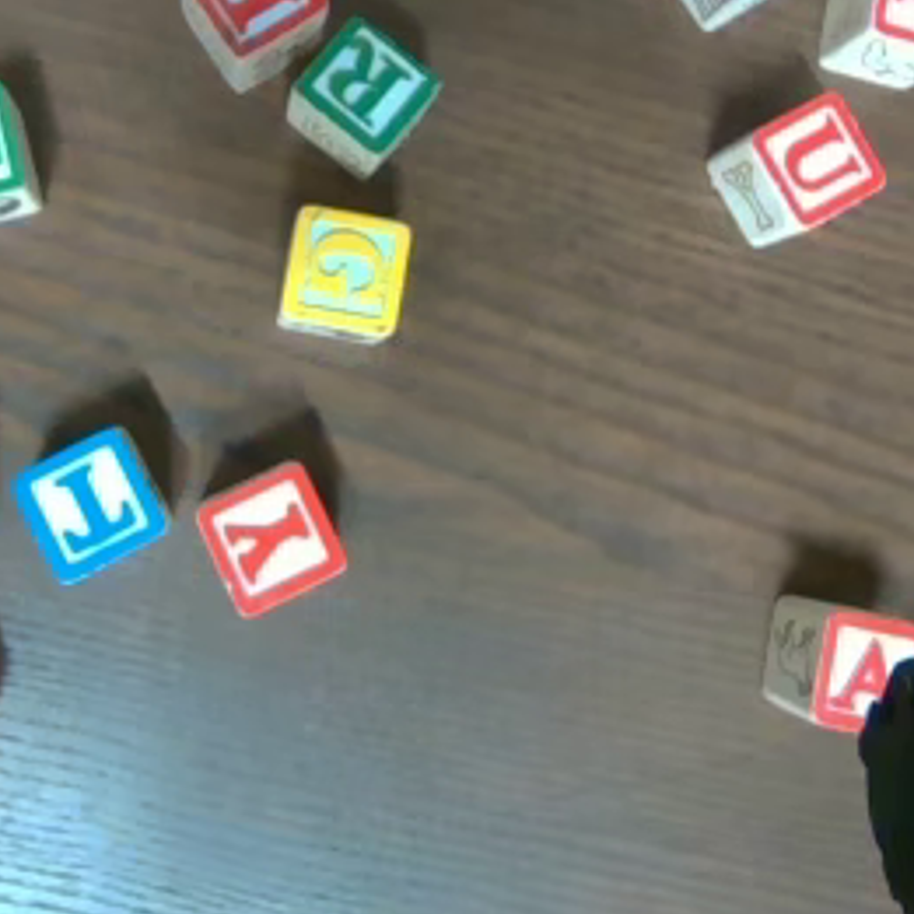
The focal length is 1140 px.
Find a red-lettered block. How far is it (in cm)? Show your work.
Position in the image: (271, 534)
Edges: (244, 484), (299, 594)
Size in pixels = √((299 - 244)² + (594 - 484)²) = 123 px
True size ≈ 3.1 cm
Depth = focal length × true size / size in pixels = 1140 × 3.1 / 123 = 28.7 cm
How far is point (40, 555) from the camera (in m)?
0.31
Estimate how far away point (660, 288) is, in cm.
33.2
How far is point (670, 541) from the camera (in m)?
0.33
